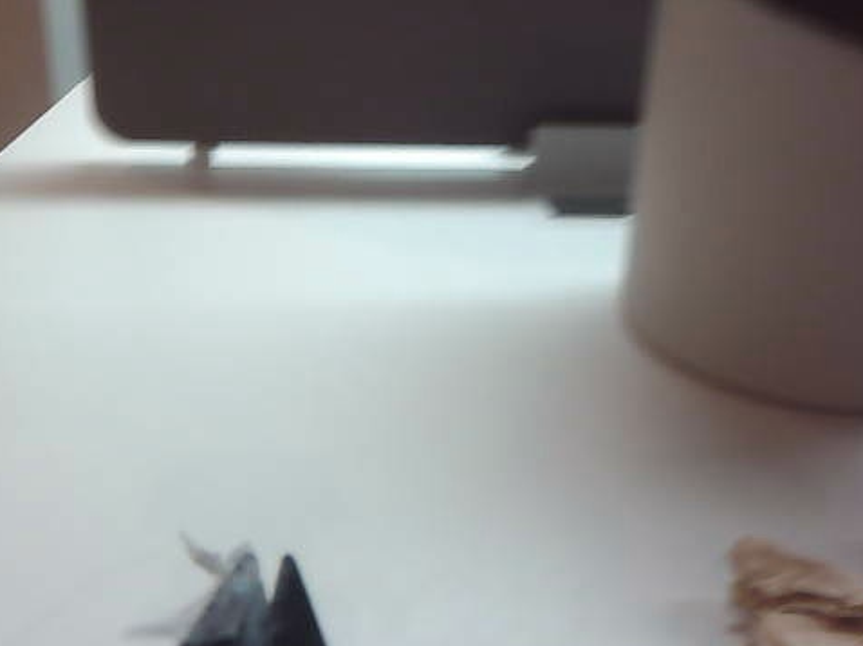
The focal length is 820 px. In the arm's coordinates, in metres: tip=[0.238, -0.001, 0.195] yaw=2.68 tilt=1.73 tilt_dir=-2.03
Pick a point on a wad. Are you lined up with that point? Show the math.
Wad: at (813, 636)
Spot straight below the gripper: below the picture
Offset right in the picture ≈ 0.177 m
Offset up in the picture ≈ 0.150 m
Picture right, in the arm's axes = (cos(yaw), sin(yaw)) = (cos(2.68), sin(2.68)) = (-0.895, 0.445)
Picture up, in the arm's axes = (-sin(yaw), cos(yaw)) = (-0.445, -0.895)
Move = offset right · picture right + offset up · picture up = 0.177 · (-0.895, 0.445) + 0.150 · (-0.445, -0.895) = (-0.225, -0.055) m
Target = tip + move = (0.238, -0.001) + (-0.225, -0.055) = (0.013, -0.056) m
Length of the move = √((-0.225)² + (-0.055)²) = 0.232 m
Lined up (within 0.02 m)? 0.232 ≥ 0.02, so no
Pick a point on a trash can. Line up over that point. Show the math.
Trash can: at (779, 183)
Spot straight below the gripper: below the picture
Offset right in the picture ≈ 0.219 m
Offset up in the picture ≈ 0.318 m
Picture right, in the arm's axes = (cos(yaw), sin(yaw)) = (cos(2.68), sin(2.68)) = (-0.895, 0.445)
Picture up, in the arm's axes = (-sin(yaw), cos(yaw)) = (-0.445, -0.895)
Move = offset right · picture right + offset up · picture up = 0.219 · (-0.895, 0.445) + 0.318 · (-0.445, -0.895) = (-0.338, -0.187) m
Target = tip + move = (0.238, -0.001) + (-0.338, -0.187) = (-0.100, -0.188) m
Length of the move = √((-0.338)² + (-0.187)²) = 0.386 m
Lined up before the move (within 0.02 m)? 0.386 ≥ 0.02, so no
